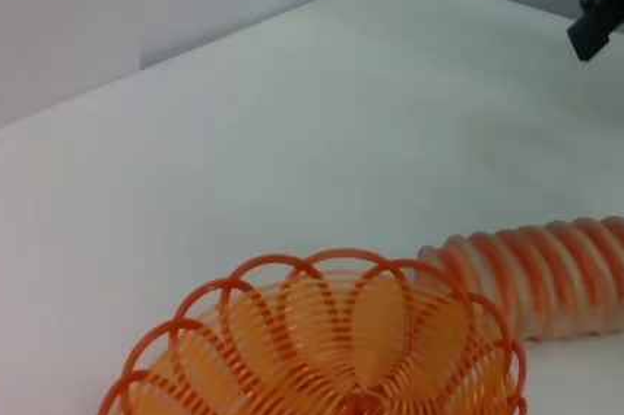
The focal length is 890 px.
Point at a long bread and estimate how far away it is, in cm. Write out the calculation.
Position in the image: (563, 273)
Endpoints: (544, 225), (558, 340)
Size in the image = √((558 − 544)² + (340 − 225)²) = 116 px
Physical size ≈ 5.5 cm
Distance = focal length × physical size / size in the image = 890 × 5.5 / 116 = 42.2 cm
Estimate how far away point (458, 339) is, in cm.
36.1
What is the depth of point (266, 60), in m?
0.644
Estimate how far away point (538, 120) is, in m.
0.630
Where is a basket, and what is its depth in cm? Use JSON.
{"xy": [322, 399], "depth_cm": 34.6}
